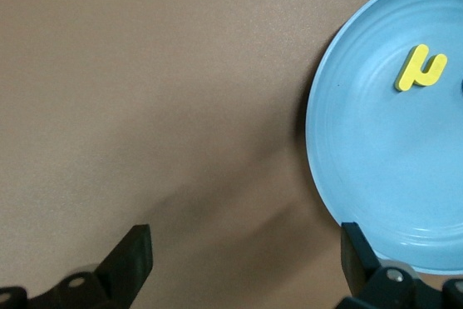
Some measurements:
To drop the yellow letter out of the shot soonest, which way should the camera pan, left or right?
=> Left
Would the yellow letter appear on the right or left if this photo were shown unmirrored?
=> Right
